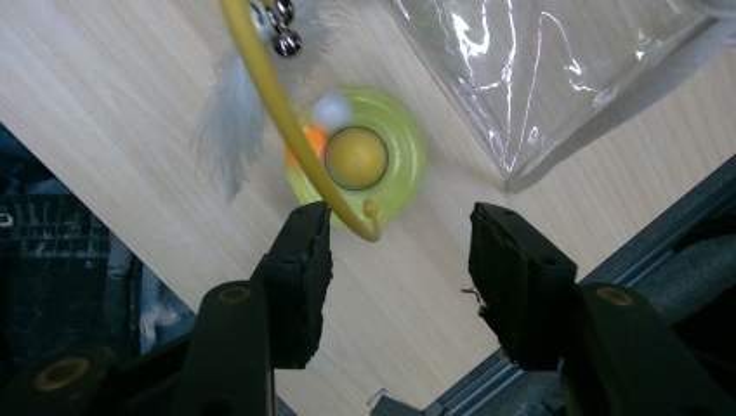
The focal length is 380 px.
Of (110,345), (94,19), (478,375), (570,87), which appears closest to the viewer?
(94,19)

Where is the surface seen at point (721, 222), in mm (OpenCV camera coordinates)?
(1036, 45, 1097)

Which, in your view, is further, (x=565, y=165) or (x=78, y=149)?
(x=565, y=165)

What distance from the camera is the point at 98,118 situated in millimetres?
243

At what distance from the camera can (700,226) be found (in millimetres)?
1130

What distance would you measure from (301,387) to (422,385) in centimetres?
10.3

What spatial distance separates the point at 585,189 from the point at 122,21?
36.4 centimetres

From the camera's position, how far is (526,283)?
0.072 meters

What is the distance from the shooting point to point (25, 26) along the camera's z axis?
22.8 centimetres

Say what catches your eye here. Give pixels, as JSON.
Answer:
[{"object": "yellow wand", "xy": [283, 108]}]

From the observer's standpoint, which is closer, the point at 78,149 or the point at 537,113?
the point at 78,149

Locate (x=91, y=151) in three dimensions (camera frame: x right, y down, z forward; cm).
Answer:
(-18.1, -3.7, 24.6)

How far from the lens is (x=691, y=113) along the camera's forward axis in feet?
1.068

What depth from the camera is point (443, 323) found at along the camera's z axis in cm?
31.5

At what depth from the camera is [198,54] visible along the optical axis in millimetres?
246

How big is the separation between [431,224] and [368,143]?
0.107m

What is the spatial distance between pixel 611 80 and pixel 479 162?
130 mm

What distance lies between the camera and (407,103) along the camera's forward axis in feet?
0.909
